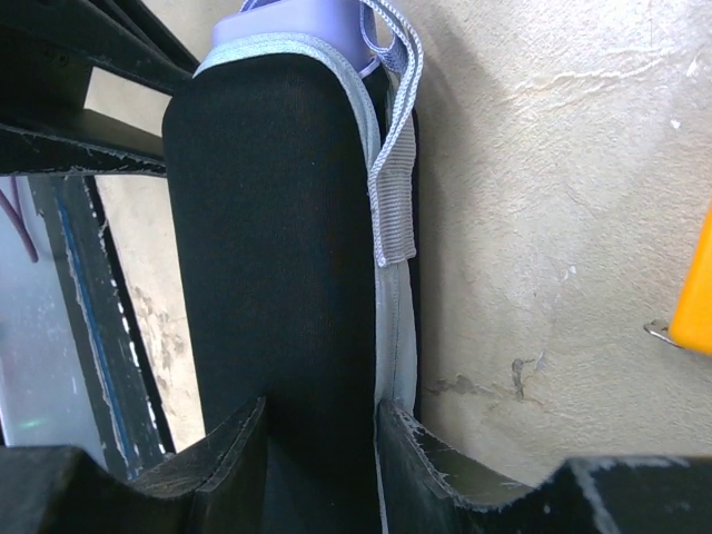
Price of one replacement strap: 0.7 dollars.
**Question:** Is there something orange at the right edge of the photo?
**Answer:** Yes, part of an orange object shows at the right edge.

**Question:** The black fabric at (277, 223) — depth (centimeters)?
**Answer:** 13.0 centimeters

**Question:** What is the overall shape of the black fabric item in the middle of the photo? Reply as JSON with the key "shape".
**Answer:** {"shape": "long rectangle with rounded corners"}

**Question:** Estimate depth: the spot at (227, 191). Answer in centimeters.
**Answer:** 13.6 centimeters

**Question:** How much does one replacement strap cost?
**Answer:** One replacement strap costs 0.7 dollars.

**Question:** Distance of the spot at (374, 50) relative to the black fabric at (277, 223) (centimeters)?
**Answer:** 5.2 centimeters

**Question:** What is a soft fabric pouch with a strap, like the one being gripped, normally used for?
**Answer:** Holding and protecting an item

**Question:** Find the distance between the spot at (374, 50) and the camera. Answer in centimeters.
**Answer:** 12.7 centimeters

